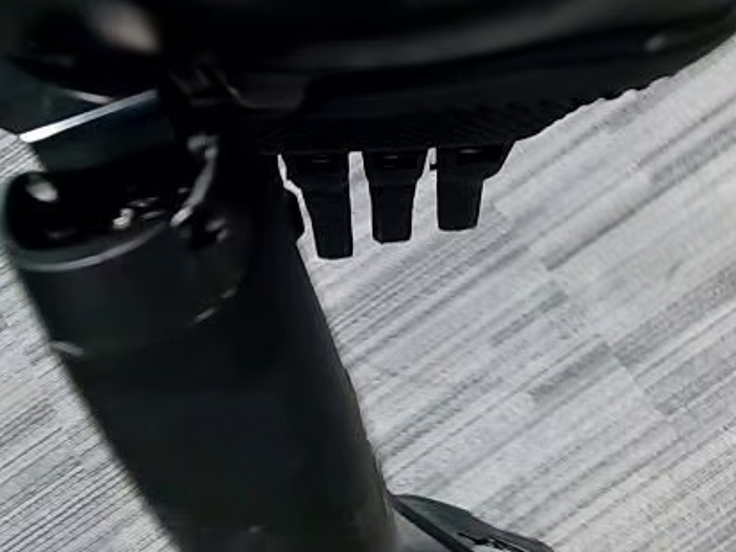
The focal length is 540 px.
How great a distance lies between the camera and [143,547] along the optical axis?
0.58 metres

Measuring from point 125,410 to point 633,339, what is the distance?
0.63m

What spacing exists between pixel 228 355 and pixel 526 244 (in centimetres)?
60.2

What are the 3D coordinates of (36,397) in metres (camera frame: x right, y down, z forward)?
(-0.391, 0.144, 0.612)

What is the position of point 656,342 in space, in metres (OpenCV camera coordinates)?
(0.312, 0.073, 0.604)

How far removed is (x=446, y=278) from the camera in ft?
2.05

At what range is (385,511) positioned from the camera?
0.286ft

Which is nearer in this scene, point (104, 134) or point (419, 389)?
point (104, 134)

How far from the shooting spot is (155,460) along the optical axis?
0.214 feet

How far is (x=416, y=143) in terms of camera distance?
2.84 inches

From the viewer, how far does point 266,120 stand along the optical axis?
0.202 feet

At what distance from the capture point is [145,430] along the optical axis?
2.48 inches

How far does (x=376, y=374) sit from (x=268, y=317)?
55.6cm

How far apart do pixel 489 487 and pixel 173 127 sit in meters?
0.60

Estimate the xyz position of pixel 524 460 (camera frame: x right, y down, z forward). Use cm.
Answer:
(16.7, 19.8, 58.6)

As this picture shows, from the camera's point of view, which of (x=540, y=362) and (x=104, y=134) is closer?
(x=104, y=134)

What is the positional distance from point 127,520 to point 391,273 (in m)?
0.41

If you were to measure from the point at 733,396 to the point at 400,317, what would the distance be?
0.36 metres

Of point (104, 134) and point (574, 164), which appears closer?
point (104, 134)

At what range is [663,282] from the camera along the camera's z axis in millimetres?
614

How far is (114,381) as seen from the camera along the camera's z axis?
0.06 m
